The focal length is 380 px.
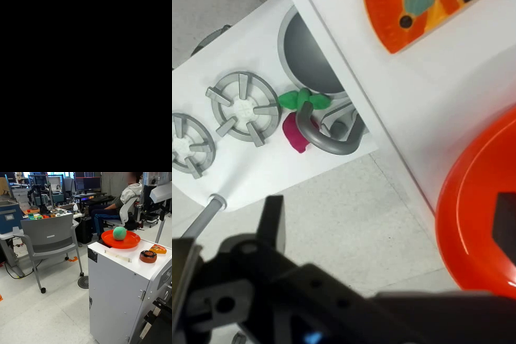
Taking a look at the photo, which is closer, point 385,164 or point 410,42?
point 410,42

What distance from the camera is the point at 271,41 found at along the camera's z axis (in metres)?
0.628

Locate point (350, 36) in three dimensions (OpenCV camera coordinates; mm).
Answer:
(3, -78, 220)

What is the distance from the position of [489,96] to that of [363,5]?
0.284 feet

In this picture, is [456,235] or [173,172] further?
[173,172]

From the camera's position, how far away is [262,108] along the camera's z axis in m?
0.679

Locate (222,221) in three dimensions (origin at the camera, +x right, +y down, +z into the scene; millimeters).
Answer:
(-484, 197, 1507)

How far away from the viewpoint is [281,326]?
95mm

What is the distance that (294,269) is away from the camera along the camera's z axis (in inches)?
3.86

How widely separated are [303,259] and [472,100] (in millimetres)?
1355

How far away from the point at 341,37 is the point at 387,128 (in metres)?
0.062

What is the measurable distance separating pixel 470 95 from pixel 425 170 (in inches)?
2.17

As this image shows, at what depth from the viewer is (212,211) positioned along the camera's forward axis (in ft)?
2.610

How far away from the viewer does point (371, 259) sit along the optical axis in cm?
141.7

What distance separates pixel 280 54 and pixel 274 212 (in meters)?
0.546

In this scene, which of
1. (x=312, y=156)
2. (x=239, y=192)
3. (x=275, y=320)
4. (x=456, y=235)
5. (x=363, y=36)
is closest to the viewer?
(x=275, y=320)

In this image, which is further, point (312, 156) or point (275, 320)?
point (312, 156)

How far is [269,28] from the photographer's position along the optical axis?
24.34 inches

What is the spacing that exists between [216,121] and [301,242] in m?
0.827

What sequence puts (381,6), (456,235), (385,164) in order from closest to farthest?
1. (381,6)
2. (456,235)
3. (385,164)

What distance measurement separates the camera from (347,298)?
0.087 metres

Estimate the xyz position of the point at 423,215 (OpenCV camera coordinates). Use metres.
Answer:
(0.054, 0.029, 0.263)

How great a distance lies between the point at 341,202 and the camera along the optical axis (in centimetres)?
132.4
